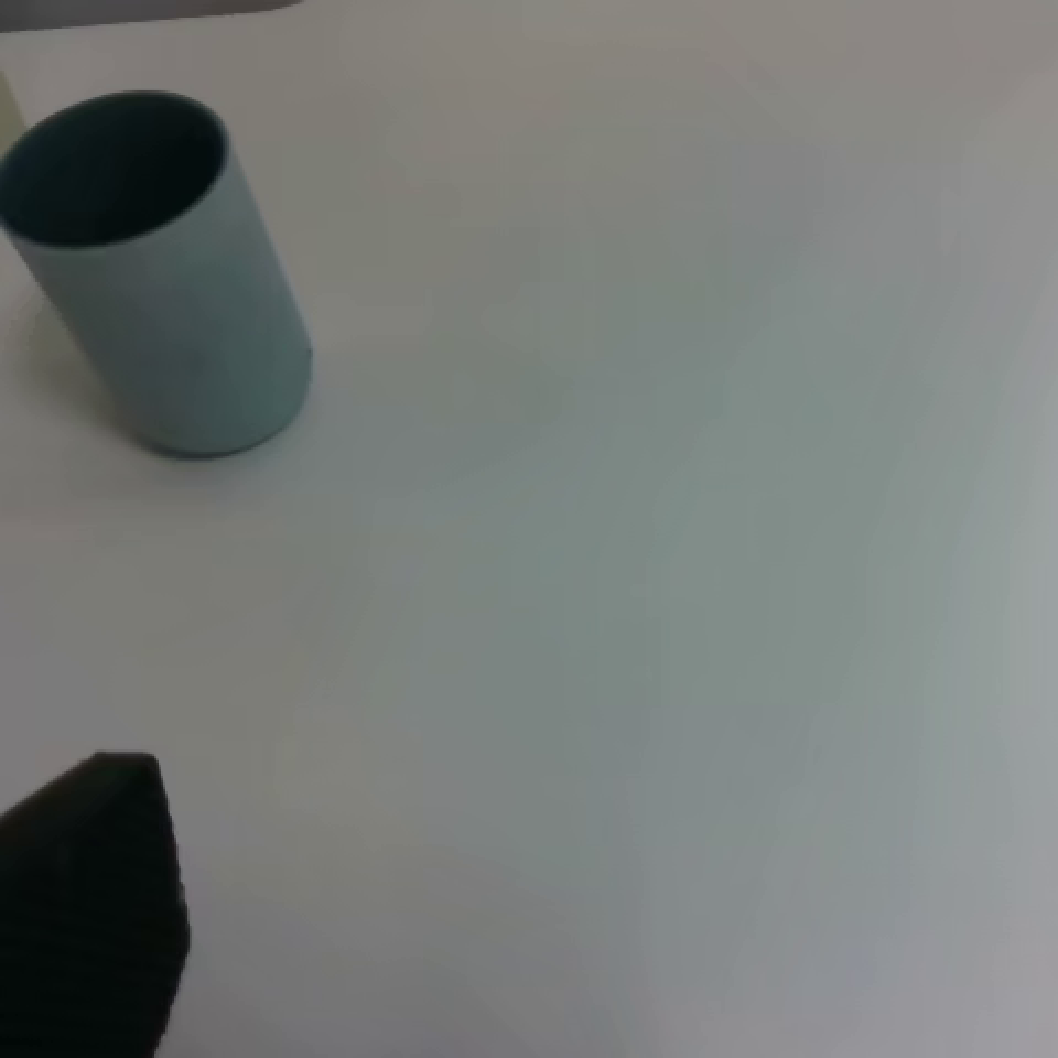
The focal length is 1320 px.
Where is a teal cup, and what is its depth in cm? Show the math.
Position in the image: (157, 274)
Opposite edges: (61, 318), (267, 233)
Apparent size = √((267 - 61)² + (318 - 233)²) = 223 px
Actual size ≈ 6.4 cm
Distance = focal length · actual size / apparent size = 1320 · 6.4 / 223 = 37.9 cm
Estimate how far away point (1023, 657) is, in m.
0.385
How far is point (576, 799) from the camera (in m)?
0.364
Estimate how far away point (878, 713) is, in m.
0.376
